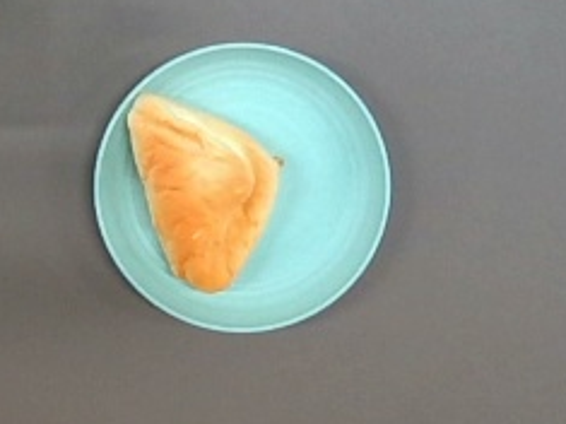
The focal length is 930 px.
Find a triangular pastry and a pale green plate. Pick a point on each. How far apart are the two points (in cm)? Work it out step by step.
Triangular pastry: pixel (208, 179), depth ≈ 59.9 cm
Pale green plate: pixel (278, 95), depth ≈ 62.9 cm
Gap in the image plane ≈ 7.3 cm
Depth gap = 62.9 − 59.9 = 3.0 cm
Distance = √(gap in the image plane² + depth gap²) = √(7.3² + 3.0²) = 7.9 cm
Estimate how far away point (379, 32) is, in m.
0.63
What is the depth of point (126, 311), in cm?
66.1
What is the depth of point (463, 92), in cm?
63.6
